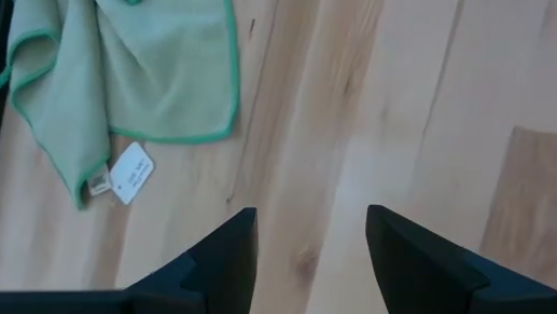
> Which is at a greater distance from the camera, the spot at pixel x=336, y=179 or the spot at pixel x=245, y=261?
The spot at pixel x=336, y=179
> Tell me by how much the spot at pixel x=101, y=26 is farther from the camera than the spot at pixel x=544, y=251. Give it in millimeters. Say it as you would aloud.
One hundred thirty-nine millimetres
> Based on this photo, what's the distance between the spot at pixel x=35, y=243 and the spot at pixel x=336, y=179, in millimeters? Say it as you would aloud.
Three hundred thirty-two millimetres
